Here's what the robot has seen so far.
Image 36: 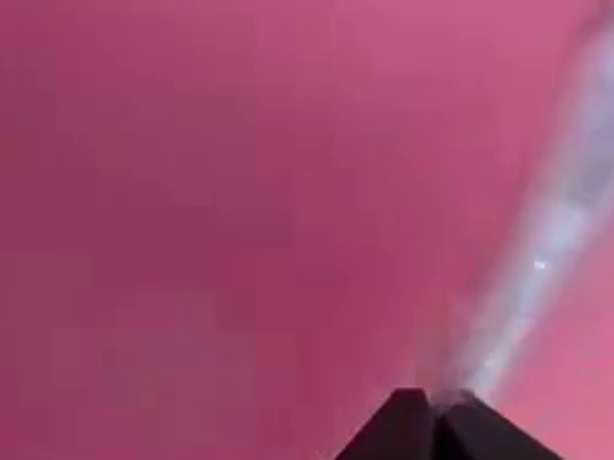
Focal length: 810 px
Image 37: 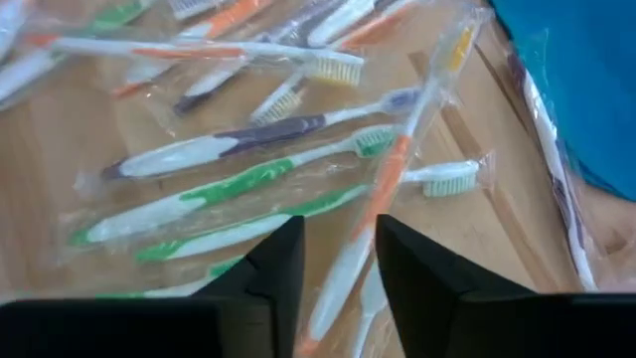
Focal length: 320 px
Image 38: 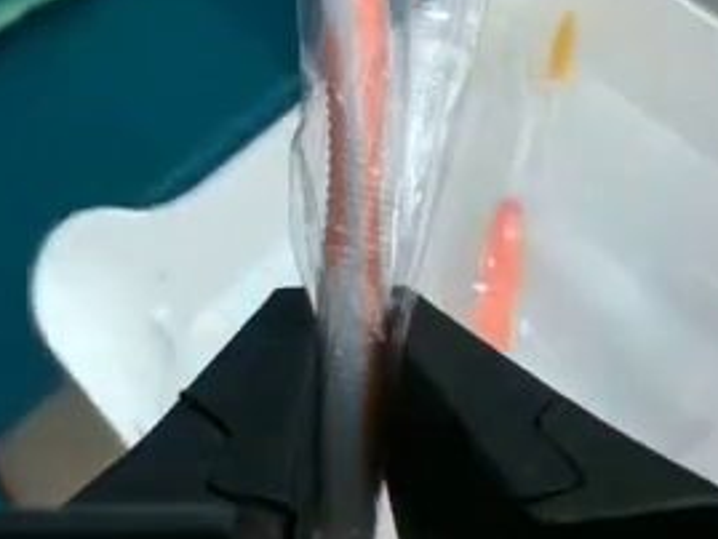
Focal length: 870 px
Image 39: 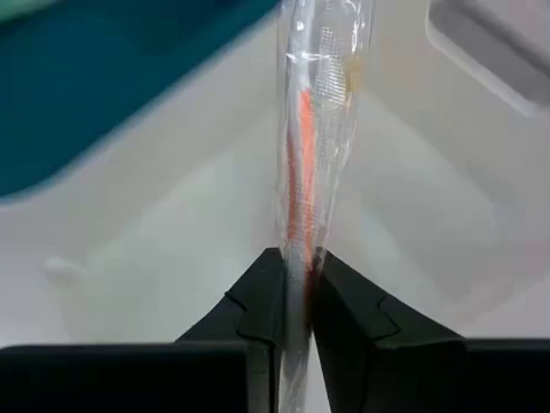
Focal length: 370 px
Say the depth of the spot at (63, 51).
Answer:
7.6 inches
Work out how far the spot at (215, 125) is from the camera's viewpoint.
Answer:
6.9 inches
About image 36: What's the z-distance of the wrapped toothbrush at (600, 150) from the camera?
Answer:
6.8 inches
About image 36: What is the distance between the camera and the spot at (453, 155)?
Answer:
6.1 inches
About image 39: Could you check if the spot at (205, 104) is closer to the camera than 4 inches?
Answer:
No
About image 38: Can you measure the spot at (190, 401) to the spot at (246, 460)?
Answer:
0.5 inches
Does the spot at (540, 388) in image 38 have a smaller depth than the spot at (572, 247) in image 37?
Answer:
Yes
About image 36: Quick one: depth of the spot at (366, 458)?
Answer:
3.2 inches
